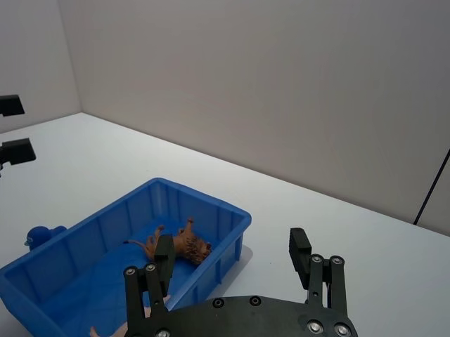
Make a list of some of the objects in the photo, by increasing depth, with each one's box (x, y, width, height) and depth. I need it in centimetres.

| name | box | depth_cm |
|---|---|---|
| blue plastic bin | [0, 178, 251, 159] | 34.4 |
| blue bird toy | [25, 226, 42, 25] | 37.1 |
| brown lion figurine | [124, 218, 88, 47] | 37.4 |

